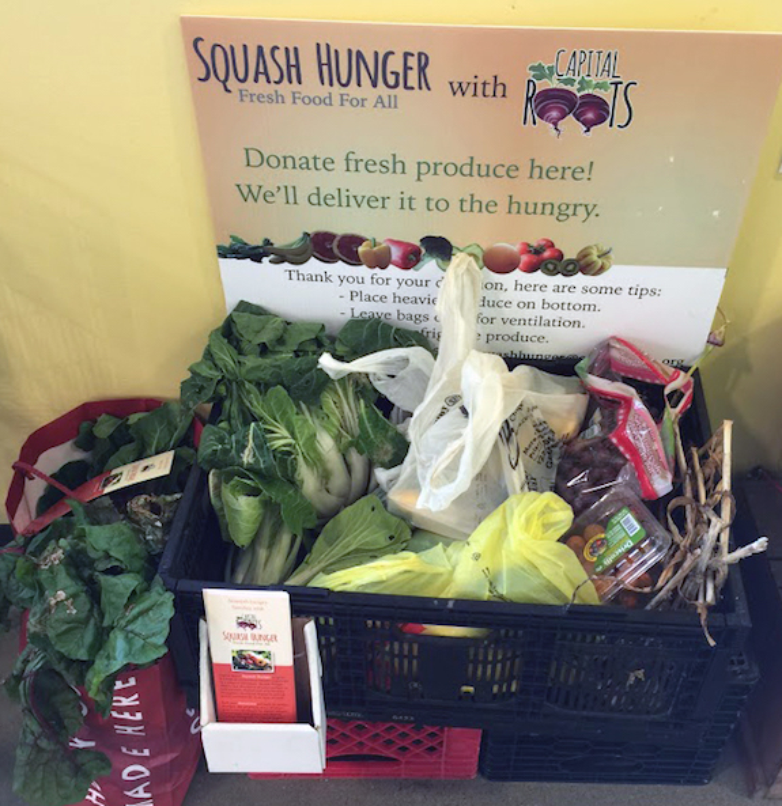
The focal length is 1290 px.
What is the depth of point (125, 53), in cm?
135.8
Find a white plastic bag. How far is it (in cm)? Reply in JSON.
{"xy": [480, 424], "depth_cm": 136.6}
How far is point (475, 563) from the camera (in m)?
1.363
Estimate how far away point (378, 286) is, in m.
1.507
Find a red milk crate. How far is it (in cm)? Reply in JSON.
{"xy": [395, 752], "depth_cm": 152.9}
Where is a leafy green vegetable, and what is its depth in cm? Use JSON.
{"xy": [287, 432], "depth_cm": 147.2}
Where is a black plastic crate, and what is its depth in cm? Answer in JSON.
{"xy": [490, 662], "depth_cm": 137.8}
